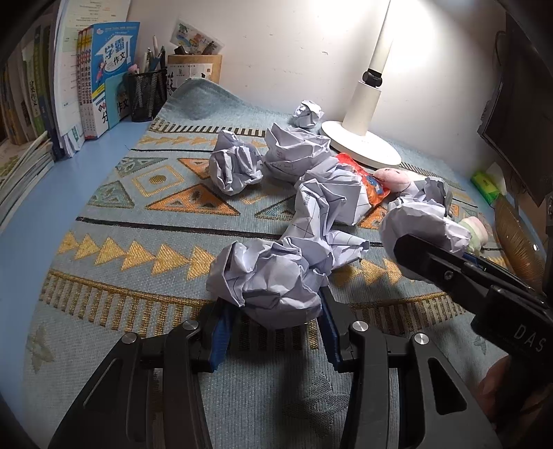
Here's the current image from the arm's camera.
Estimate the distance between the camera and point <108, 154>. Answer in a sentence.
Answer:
It's about 0.209 metres away.
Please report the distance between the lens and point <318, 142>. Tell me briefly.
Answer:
0.180 metres from the camera.
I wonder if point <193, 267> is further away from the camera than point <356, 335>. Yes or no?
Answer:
yes
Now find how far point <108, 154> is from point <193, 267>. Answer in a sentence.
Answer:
It comes to 0.227 metres.
